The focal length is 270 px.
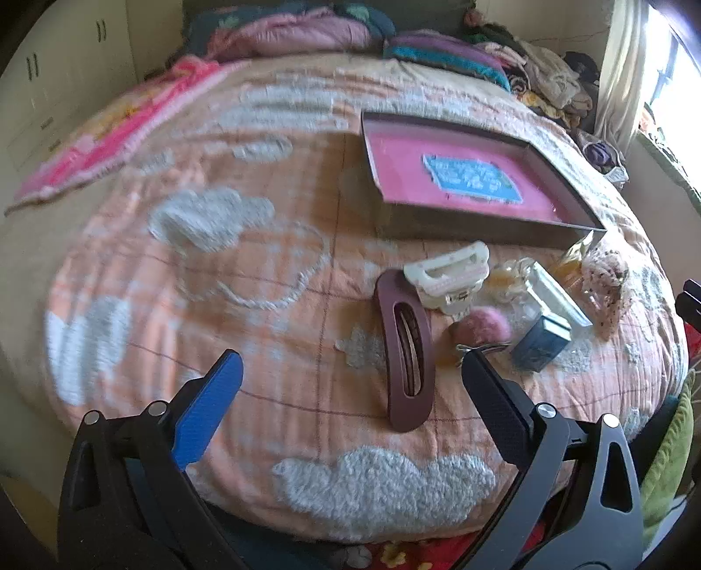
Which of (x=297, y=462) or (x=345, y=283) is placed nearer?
(x=297, y=462)

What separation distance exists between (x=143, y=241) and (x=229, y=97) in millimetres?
463

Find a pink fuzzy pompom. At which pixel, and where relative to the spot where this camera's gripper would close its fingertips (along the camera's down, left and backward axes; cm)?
(480, 327), offset (-0.3, -8.6, -3.0)

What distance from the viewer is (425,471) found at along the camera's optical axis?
0.446ft

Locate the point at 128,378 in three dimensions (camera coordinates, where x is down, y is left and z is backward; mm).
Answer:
(75, 168, -142)

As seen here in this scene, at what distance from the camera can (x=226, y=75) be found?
673 mm

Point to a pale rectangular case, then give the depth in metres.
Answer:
(557, 296), 0.173 metres

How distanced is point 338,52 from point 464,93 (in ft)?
2.415

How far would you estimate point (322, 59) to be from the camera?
0.806 m

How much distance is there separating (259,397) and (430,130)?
399 mm

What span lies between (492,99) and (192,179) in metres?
0.906

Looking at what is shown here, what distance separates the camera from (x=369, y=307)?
190mm

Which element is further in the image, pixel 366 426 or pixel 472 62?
pixel 472 62

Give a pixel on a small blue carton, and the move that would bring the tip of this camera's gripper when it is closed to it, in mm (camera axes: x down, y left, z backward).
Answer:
[541,344], offset (12, -136, -22)

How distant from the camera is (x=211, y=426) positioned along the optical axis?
7.6cm

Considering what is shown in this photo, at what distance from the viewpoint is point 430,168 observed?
302 millimetres

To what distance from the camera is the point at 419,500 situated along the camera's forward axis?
12.9 centimetres

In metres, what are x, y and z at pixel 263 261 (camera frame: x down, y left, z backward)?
(-0.014, 0.067, -0.204)

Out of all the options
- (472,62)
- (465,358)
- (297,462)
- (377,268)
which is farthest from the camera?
(472,62)

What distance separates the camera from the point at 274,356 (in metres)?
0.167
